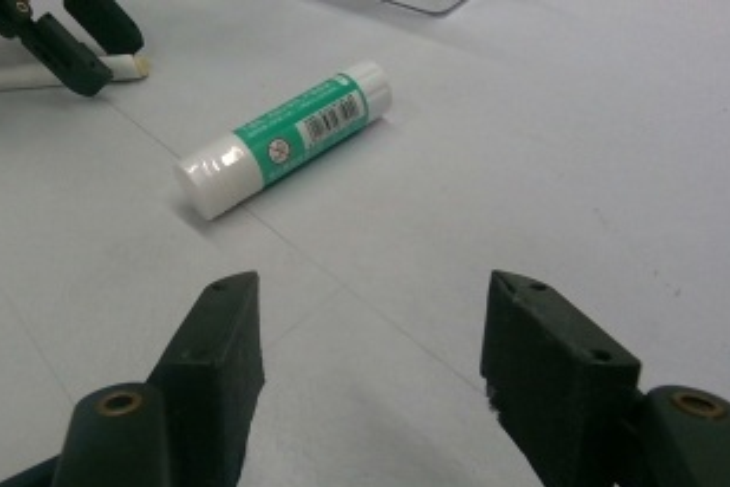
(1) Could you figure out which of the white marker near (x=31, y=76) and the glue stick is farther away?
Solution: The white marker
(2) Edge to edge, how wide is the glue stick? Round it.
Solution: About 2 centimeters
